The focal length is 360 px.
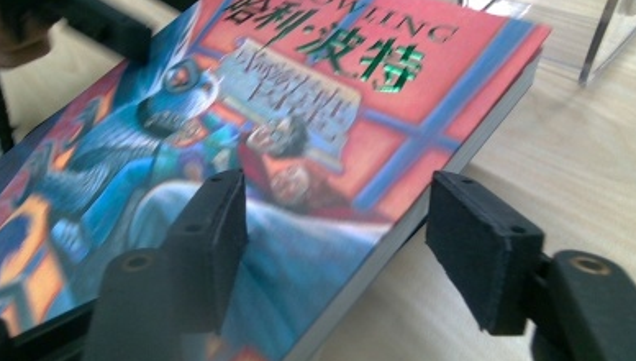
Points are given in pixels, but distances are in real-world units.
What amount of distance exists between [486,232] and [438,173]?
23 mm

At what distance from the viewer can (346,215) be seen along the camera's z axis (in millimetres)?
100

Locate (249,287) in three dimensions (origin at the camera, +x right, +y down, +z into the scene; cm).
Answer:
(-1.7, 2.7, 9.0)

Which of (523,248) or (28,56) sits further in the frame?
(28,56)

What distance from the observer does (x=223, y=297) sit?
0.077 metres

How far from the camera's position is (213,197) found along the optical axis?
3.23 inches

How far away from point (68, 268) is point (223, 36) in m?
0.120

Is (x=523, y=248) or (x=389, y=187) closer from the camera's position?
(x=523, y=248)

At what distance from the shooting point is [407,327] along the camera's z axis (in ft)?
0.499

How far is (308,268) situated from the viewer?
0.089 metres

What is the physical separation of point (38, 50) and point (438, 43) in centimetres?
24.2

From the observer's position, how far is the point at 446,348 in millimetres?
145

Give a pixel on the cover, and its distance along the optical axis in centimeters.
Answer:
(345, 84), 12.7 centimeters

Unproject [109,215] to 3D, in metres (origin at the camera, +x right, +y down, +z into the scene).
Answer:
(-0.076, 0.013, 0.126)

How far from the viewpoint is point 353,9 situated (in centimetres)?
16.0

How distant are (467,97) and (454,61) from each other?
0.014 meters

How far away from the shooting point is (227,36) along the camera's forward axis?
171mm

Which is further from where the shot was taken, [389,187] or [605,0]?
[605,0]
